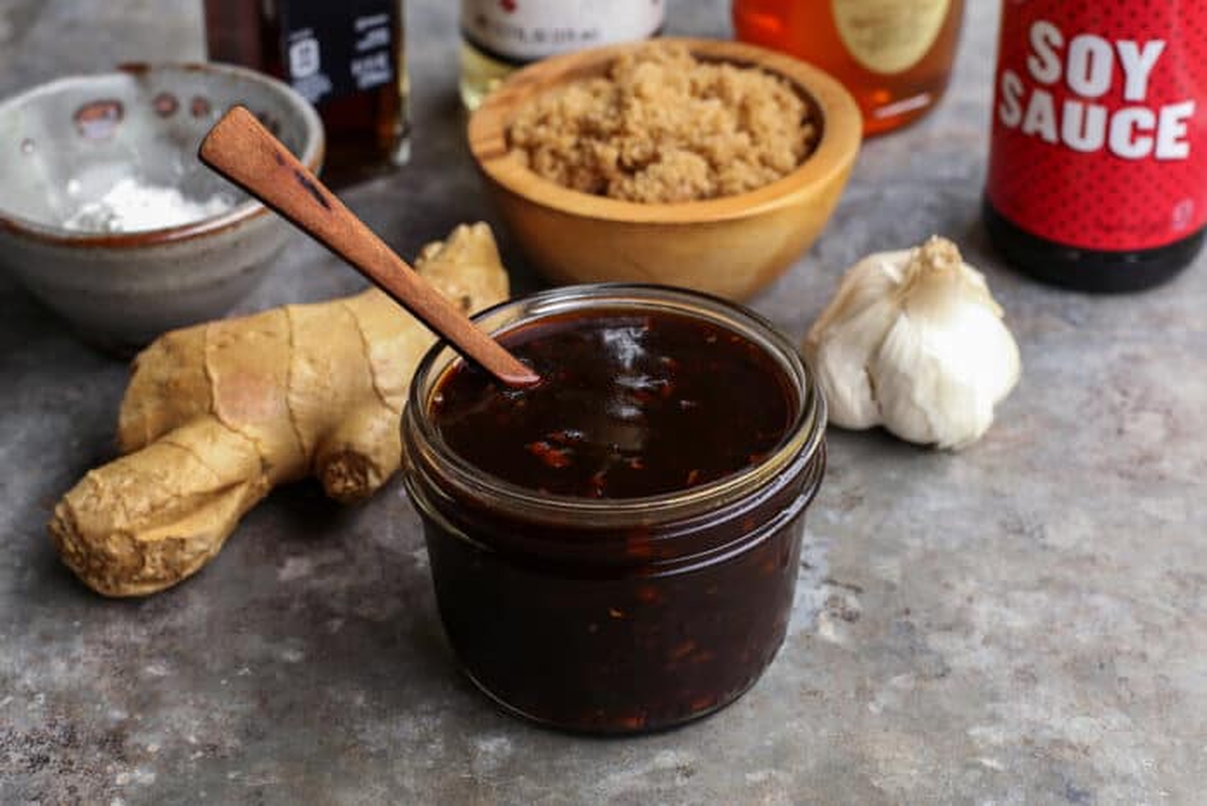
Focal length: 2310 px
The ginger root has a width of 6 cm.
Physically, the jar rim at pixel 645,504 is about 9 cm in length.
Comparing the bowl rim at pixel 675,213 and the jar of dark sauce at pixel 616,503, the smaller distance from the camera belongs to the jar of dark sauce.
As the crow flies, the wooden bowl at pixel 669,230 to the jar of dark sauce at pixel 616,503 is 14 cm.
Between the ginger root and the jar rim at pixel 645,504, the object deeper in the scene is the ginger root.
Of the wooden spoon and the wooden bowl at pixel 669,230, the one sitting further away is the wooden bowl.
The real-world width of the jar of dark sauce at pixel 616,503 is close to 8 cm.
